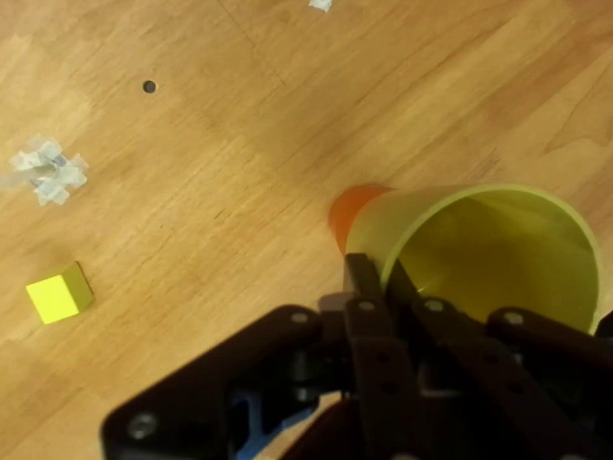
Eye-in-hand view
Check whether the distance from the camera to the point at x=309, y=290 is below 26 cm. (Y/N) N.
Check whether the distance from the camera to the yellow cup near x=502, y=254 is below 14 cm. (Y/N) N.
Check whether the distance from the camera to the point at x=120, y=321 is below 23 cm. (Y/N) N.
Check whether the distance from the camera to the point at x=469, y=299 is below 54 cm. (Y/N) Y.
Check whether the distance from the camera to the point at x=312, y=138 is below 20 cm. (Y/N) N.
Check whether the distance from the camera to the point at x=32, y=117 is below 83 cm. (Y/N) Y.
